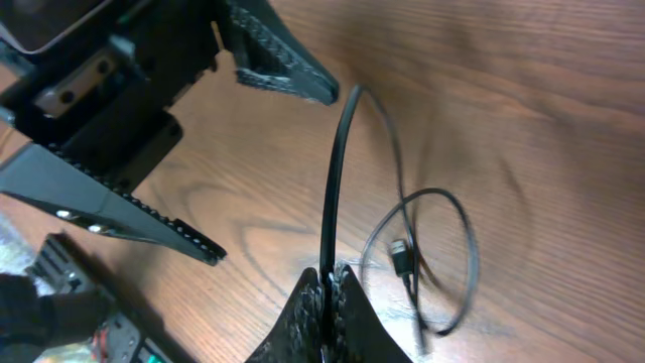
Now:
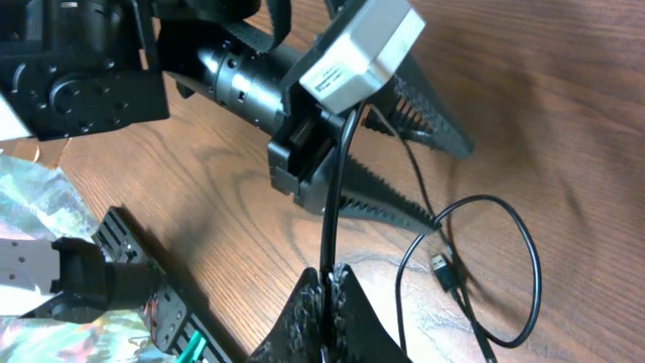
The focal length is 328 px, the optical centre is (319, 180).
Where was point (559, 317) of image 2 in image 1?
[497, 295]
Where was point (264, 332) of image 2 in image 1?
[224, 346]
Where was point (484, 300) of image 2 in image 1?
[433, 285]
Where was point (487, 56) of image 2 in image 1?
[417, 54]
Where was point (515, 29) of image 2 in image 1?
[440, 27]
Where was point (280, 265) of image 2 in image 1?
[235, 276]
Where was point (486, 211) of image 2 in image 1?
[427, 202]
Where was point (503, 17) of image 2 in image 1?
[429, 16]
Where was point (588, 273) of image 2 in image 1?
[520, 252]
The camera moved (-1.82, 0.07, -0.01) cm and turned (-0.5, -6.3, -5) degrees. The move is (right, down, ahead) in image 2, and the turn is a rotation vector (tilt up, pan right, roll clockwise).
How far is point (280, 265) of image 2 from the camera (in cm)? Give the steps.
Same point in image 1: (235, 276)
Lens distortion: small
Without the rotation = (235, 276) rotated by (0.5, 6.3, 5) degrees = (265, 265)
Parallax in x = 265 - 280 = -15 px
Pixels from centre = 265 - 319 = -54 px
Depth = (focal length * move right - pixels from centre * move ahead) / parallax = (328 * (-1.82) - (-54) * (-0.01)) / (-15) = (-596.96 - 0.54) / (-15) = -597.5 / (-15) = 39.8 cm
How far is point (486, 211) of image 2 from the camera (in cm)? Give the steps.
Same point in image 1: (427, 202)
Lens distortion: small
Without the rotation = (427, 202) rotated by (0.5, 6.3, 5) degrees = (466, 211)
Parallax in x = 466 - 486 = -20 px
Pixels from centre = 466 - 319 = 147 px
Depth = (focal length * move right - pixels from centre * move ahead) / parallax = (328 * (-1.82) - 147 * (-0.01)) / (-20) = (-596.96 - (-1.47)) / (-20) = -595.49 / (-20) = 29.8 cm
